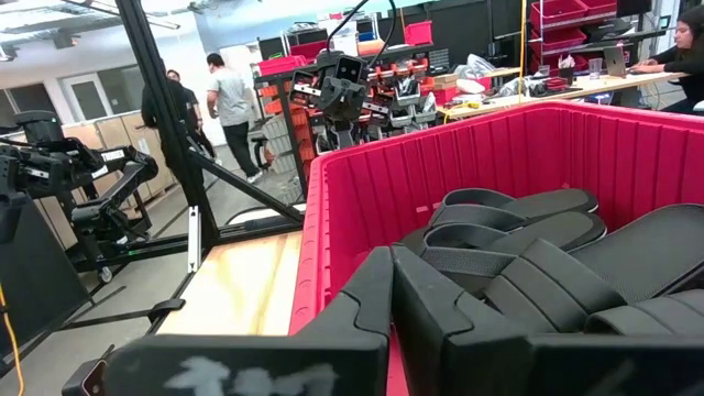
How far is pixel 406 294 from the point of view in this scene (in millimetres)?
81

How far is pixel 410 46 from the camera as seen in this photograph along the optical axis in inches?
88.22

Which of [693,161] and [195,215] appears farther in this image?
[195,215]

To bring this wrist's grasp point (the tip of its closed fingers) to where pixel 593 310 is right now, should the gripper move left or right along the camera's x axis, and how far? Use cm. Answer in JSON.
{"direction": "right", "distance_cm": 16.4}

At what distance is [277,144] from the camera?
112.06 inches

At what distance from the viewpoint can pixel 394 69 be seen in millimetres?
2279

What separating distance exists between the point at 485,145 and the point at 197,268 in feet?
2.05

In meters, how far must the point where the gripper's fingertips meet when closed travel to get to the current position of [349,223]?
0.53

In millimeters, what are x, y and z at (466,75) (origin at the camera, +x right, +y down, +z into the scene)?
(963, -1049, 2986)

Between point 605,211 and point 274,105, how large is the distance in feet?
8.34

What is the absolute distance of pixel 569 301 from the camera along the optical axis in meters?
0.27

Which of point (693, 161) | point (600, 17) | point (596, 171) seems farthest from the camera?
point (600, 17)

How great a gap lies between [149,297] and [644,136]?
2.60 m

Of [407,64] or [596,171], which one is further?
[407,64]

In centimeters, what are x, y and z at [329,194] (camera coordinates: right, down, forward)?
(-3.2, -0.7, 48.1)

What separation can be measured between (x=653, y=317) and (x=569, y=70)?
2.94 m

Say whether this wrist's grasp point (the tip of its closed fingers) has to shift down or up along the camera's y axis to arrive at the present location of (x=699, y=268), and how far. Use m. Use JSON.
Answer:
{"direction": "down", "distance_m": 0.038}

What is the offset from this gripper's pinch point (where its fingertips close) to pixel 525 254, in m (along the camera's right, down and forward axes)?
(0.159, 0.036, 0.238)

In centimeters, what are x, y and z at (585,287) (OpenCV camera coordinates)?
(18.0, 6.8, 27.1)

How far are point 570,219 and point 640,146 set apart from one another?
136mm

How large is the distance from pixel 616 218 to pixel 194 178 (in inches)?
30.81

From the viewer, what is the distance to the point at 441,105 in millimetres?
2598

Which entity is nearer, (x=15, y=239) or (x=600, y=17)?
(x=15, y=239)

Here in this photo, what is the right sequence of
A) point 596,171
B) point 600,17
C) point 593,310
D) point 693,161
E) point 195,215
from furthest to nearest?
point 600,17, point 195,215, point 596,171, point 693,161, point 593,310

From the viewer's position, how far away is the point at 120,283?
2.57m

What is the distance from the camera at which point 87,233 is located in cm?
81.0

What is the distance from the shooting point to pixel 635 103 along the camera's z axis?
279.2cm
